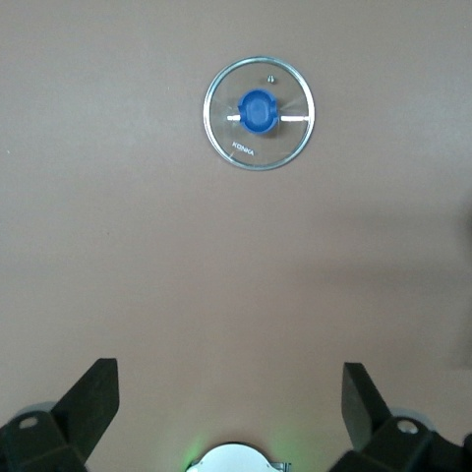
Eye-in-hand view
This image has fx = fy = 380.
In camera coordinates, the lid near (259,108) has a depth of 0.547 meters.
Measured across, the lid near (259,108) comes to 0.172 meters.
